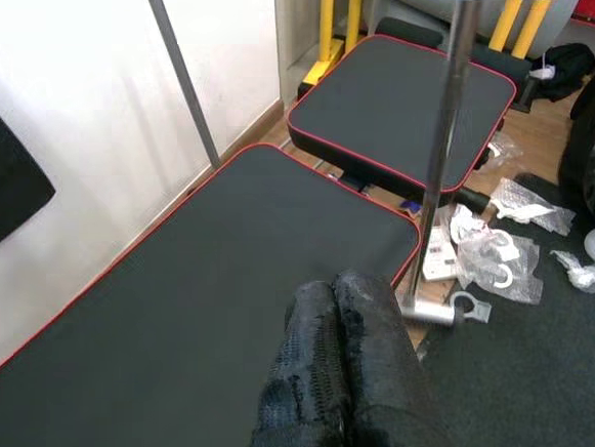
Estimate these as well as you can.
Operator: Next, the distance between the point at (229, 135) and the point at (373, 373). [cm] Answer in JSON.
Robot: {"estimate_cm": 109}
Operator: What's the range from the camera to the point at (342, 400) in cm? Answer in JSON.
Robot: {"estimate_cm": 6}
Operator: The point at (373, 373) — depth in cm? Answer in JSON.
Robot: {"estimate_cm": 6}
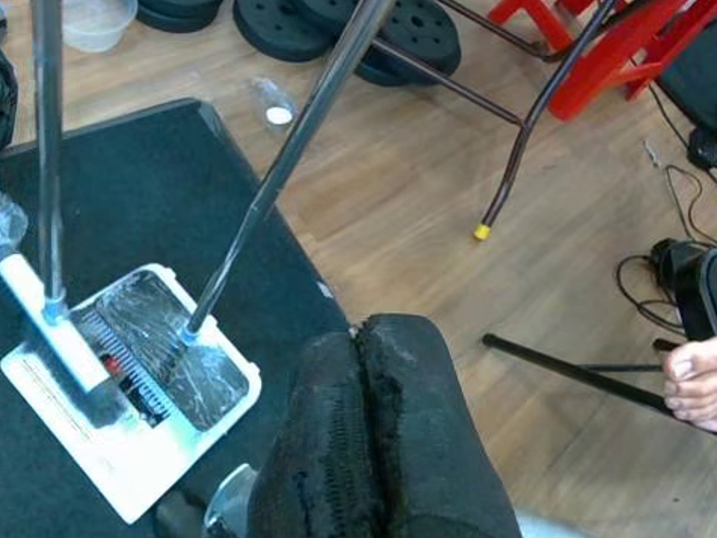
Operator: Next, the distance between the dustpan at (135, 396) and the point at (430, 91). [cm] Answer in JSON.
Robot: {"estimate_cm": 84}
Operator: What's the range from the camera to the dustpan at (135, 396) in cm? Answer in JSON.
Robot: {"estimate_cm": 77}
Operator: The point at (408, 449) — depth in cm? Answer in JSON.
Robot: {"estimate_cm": 7}
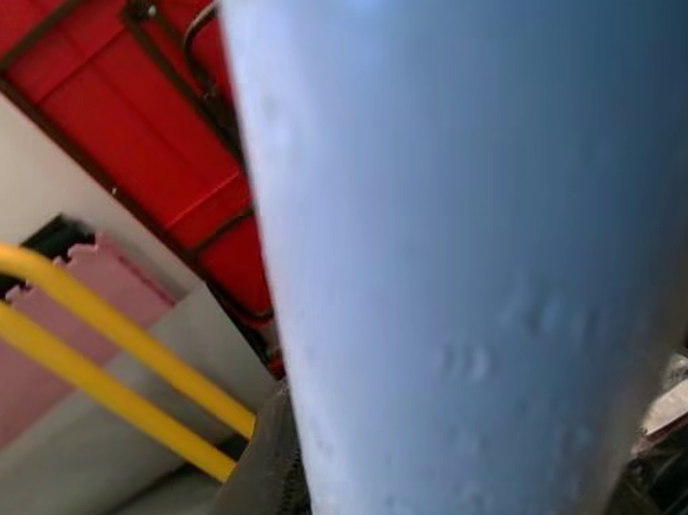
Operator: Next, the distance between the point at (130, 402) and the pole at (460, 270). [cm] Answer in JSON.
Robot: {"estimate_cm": 84}
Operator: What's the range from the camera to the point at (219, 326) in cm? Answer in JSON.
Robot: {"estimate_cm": 91}
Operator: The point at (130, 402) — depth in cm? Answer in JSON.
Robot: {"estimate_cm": 80}
